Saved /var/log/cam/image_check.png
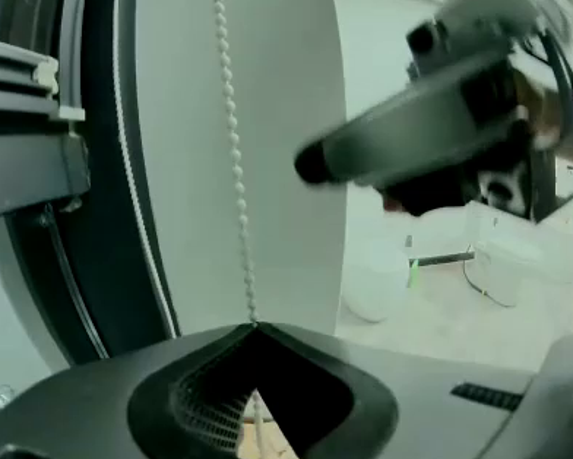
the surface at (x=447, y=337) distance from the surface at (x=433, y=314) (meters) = 0.22
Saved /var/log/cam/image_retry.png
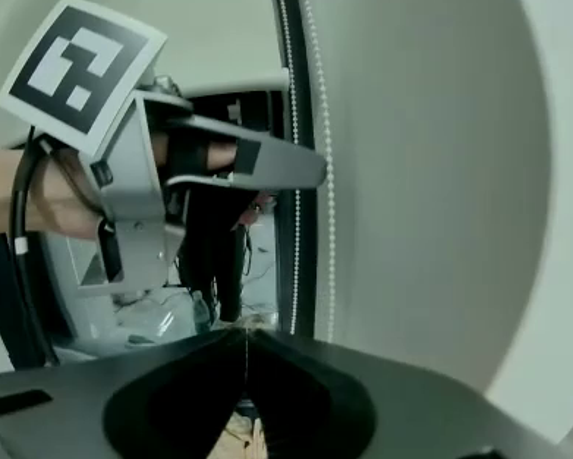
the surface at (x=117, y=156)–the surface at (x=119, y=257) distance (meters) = 0.07
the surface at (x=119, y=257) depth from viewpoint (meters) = 0.12
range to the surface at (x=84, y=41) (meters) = 0.06
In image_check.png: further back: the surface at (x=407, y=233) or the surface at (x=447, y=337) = surface at (x=407, y=233)
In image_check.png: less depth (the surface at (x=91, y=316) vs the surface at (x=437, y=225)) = surface at (x=91, y=316)
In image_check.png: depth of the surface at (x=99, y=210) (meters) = 0.20
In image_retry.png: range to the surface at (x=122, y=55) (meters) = 0.08
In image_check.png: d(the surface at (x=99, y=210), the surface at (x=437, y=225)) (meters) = 2.56
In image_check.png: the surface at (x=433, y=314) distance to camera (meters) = 1.63
